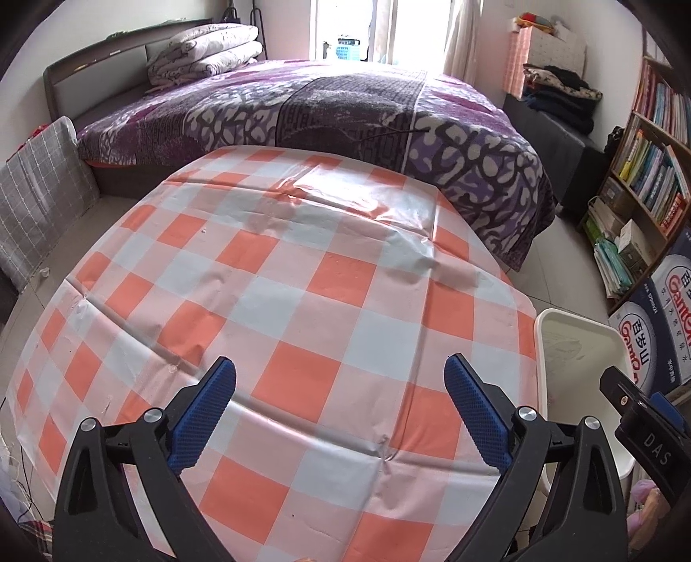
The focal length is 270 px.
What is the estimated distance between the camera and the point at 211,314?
0.773 ft

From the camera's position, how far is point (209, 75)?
1039 mm

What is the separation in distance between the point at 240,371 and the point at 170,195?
325 mm

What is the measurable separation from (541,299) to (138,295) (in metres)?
0.881

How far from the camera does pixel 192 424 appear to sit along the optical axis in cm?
6.8

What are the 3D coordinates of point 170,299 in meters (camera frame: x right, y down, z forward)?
(-0.180, 0.014, 0.242)

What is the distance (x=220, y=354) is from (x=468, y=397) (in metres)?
0.199

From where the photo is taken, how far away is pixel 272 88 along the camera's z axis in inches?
19.56

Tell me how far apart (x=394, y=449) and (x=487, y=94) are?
100.44 inches

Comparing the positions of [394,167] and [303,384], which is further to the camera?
[394,167]

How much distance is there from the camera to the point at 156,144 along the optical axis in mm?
556

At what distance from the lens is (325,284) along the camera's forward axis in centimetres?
26.3

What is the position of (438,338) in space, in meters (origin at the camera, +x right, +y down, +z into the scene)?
(0.090, 0.048, 0.229)

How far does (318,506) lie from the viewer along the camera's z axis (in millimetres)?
141

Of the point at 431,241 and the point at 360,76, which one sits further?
the point at 360,76

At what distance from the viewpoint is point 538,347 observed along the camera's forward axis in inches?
8.67

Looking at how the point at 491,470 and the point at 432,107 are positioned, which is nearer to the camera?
the point at 491,470

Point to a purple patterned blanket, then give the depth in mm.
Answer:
(346, 113), 421 mm
